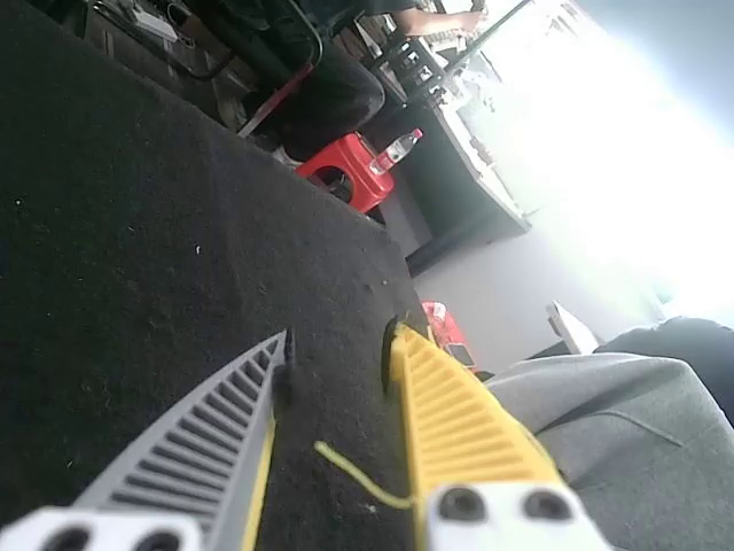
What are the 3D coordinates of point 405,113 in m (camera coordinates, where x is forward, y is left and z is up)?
(2.426, -0.238, 0.734)

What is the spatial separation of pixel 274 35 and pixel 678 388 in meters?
1.672

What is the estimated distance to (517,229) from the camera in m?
2.556

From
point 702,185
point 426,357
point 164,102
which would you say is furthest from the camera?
point 702,185

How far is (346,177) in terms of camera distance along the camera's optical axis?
1.961 meters

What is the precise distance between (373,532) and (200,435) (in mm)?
250

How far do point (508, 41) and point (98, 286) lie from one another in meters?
2.974

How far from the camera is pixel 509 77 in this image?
9.044ft

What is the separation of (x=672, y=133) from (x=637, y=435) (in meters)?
2.153

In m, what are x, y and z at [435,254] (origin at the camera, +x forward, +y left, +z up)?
(2.577, -0.402, 0.082)

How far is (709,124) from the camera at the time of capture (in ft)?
7.235

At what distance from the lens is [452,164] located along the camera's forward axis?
250.4 centimetres

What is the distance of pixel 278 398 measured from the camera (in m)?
0.116

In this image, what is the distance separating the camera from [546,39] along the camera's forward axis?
268.8cm

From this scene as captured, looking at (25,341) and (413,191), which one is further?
(413,191)

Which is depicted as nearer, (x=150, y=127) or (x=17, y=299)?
(x=17, y=299)

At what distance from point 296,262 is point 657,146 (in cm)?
241.9

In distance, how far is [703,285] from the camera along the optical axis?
6.982ft

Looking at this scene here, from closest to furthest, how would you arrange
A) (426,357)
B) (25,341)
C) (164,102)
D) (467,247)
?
(426,357)
(25,341)
(164,102)
(467,247)

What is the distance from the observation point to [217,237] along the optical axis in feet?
1.122

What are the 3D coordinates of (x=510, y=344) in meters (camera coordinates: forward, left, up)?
(2.463, -0.740, -0.349)

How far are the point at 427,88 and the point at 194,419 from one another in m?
2.469

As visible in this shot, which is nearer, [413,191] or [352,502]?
[352,502]
